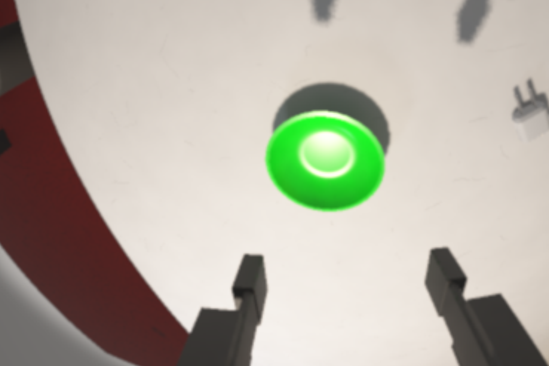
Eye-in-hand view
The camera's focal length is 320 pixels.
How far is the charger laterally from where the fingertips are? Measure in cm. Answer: Right: 15 cm
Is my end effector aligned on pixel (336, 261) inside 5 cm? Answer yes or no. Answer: No
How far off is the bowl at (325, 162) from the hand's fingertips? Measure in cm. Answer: 14 cm
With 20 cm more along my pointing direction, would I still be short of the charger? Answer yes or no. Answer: No
